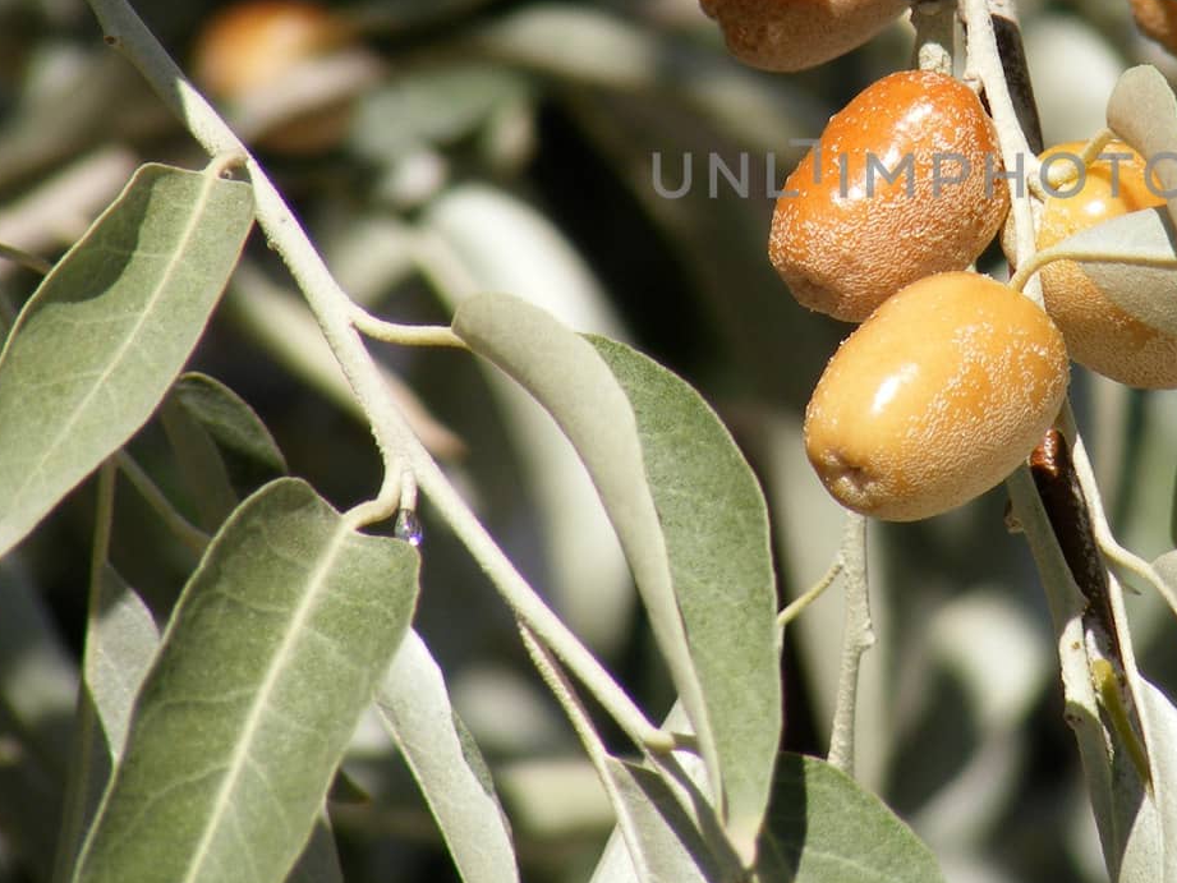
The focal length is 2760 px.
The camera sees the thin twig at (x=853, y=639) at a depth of 18.0 cm.
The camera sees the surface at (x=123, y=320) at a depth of 17.9 cm.
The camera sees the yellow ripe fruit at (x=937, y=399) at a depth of 17.0 cm.
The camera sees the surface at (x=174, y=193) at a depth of 18.4 cm.
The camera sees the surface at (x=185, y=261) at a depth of 18.2 cm.
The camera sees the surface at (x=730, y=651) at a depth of 16.7 cm.
